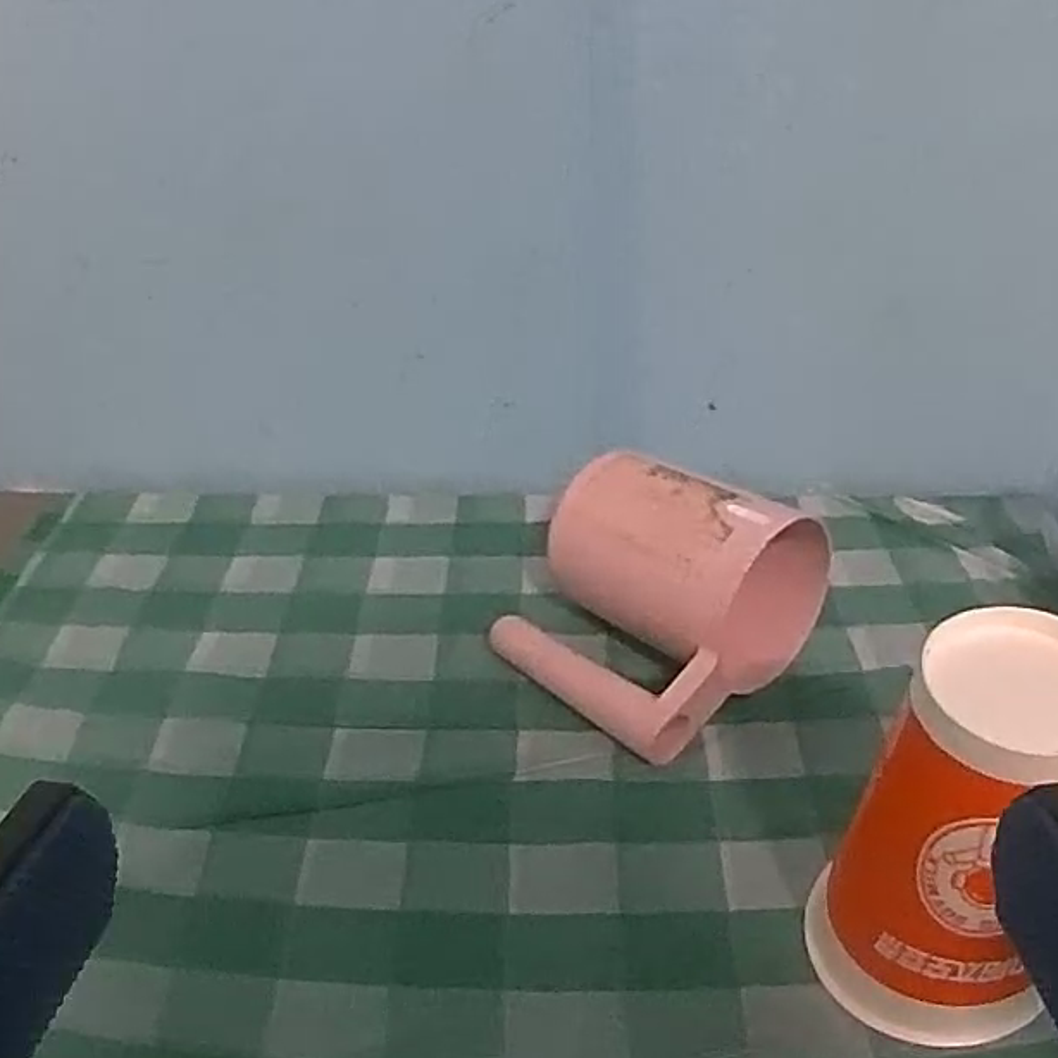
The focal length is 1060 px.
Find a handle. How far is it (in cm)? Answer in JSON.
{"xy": [645, 721], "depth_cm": 36.8}
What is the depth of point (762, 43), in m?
0.433
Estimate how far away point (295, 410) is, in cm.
53.2
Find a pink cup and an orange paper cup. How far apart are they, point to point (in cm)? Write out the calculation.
Pink cup: at (712, 572), depth ≈ 37.5 cm
Orange paper cup: at (1019, 698), depth ≈ 24.1 cm
Difference in the image plane ≈ 6.2 cm
Depth difference = 37.5 - 24.1 = 13.4 cm
Distance = √(difference in the image plane² + depth difference²) = √(6.2² + 13.4²) = 14.8 cm
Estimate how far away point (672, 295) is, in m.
0.493
